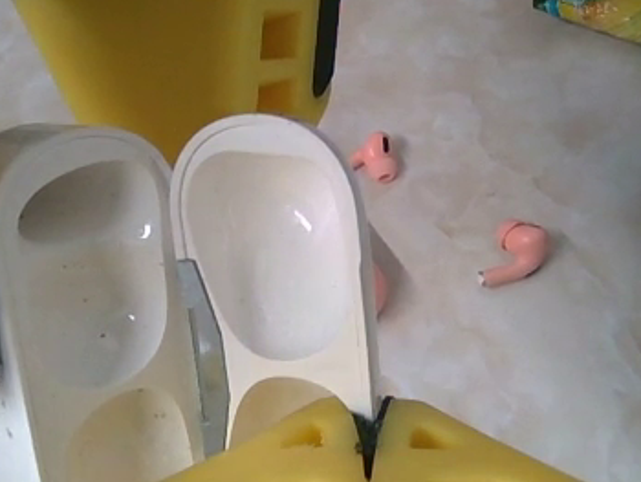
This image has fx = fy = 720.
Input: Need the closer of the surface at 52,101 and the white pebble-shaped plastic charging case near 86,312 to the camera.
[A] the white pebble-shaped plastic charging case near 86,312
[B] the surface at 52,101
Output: [A] the white pebble-shaped plastic charging case near 86,312
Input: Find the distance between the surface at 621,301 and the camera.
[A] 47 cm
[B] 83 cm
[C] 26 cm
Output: [C] 26 cm
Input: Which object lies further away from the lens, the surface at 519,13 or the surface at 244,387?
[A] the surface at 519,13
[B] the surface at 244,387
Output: [A] the surface at 519,13
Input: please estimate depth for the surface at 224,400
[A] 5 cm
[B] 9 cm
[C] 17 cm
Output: [B] 9 cm
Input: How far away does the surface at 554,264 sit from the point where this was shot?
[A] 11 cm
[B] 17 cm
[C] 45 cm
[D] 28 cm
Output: [D] 28 cm
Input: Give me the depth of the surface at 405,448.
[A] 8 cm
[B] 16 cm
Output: [A] 8 cm
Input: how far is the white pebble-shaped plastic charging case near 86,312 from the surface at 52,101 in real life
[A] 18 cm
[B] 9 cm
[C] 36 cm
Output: [C] 36 cm
